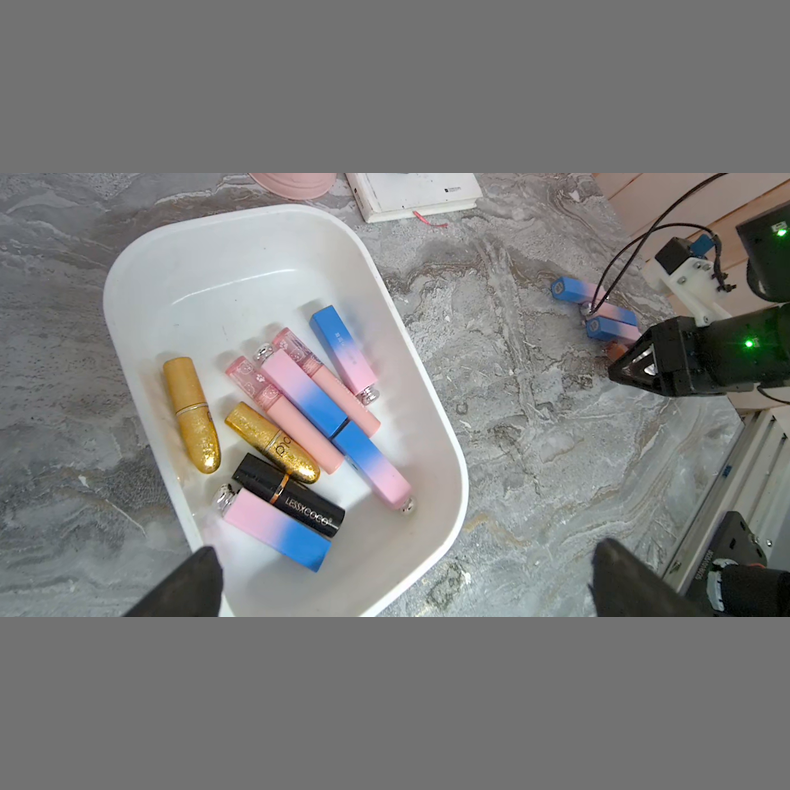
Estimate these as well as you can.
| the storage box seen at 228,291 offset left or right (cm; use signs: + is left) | 13.9 |
